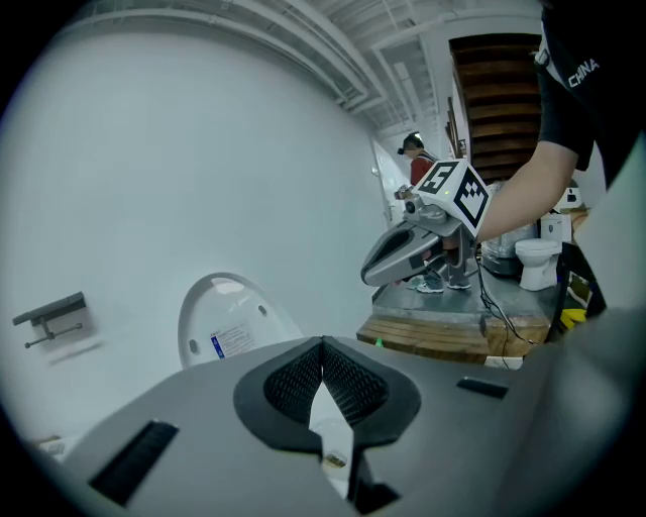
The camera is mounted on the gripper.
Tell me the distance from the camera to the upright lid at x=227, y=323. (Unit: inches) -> around 17.8 inches
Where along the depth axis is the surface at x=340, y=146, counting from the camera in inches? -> around 49.8 inches
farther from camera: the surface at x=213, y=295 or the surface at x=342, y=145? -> the surface at x=342, y=145
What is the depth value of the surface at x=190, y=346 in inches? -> around 13.1 inches
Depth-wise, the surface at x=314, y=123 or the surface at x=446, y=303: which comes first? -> the surface at x=314, y=123
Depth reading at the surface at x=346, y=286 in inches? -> around 47.0 inches
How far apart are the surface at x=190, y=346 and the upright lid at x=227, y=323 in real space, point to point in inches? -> around 5.7 inches
